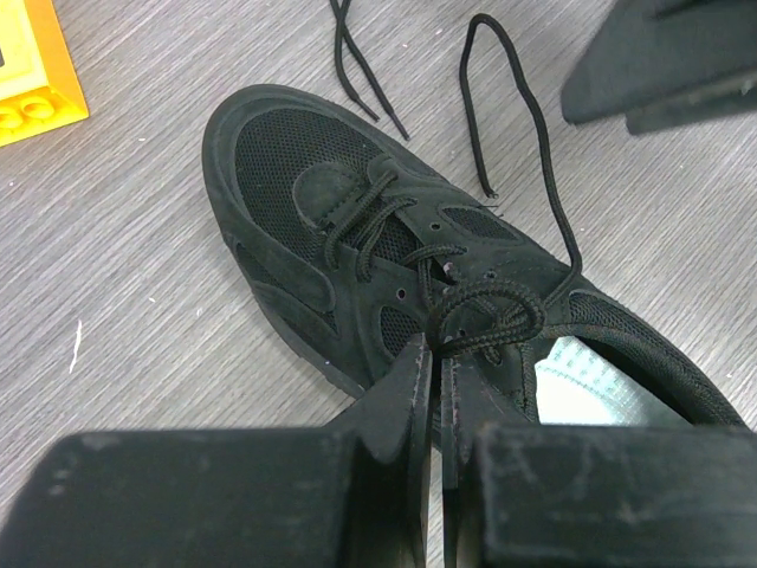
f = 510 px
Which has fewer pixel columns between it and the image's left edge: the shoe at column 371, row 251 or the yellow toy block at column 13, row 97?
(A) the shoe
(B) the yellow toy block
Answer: B
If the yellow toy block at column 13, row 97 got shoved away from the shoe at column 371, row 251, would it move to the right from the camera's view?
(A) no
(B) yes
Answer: A
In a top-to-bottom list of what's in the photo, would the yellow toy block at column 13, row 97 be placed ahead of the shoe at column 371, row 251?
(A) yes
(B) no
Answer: A
